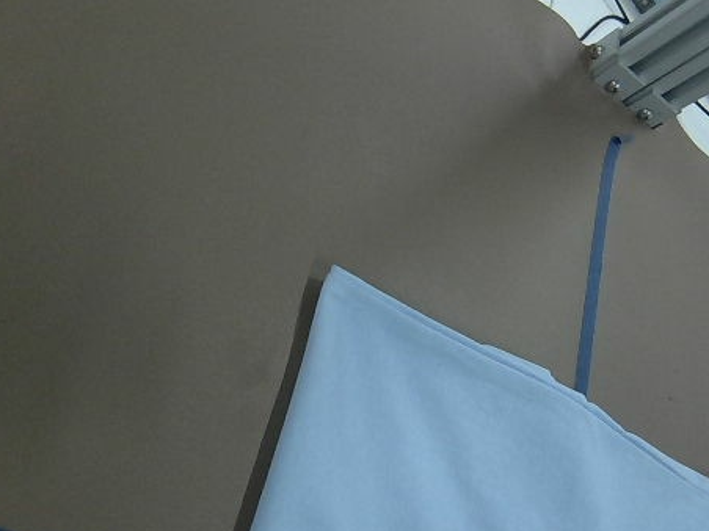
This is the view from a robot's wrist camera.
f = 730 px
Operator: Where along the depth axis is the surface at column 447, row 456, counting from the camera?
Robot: 32.2 centimeters
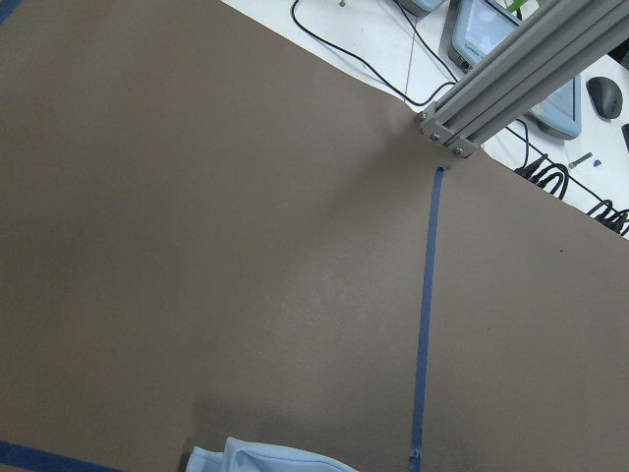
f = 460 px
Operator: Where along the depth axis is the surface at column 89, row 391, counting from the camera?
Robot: 26.7 centimeters
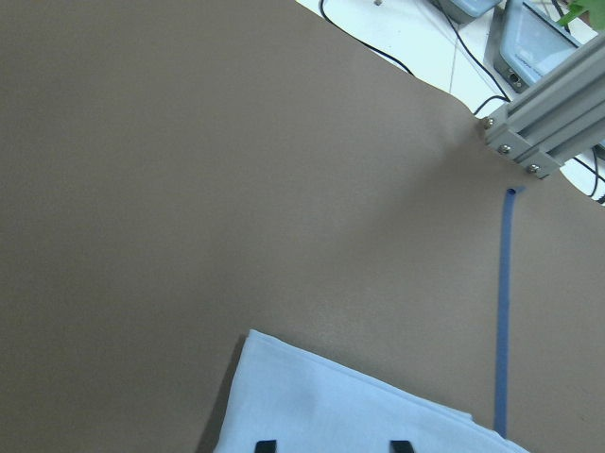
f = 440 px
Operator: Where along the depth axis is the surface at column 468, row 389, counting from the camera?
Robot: 25.6 centimeters
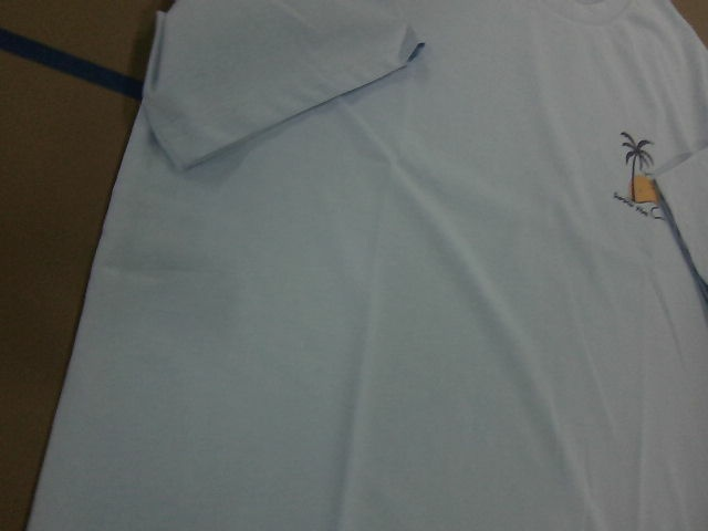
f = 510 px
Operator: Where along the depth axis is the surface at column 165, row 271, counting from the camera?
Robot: 24.2 centimeters
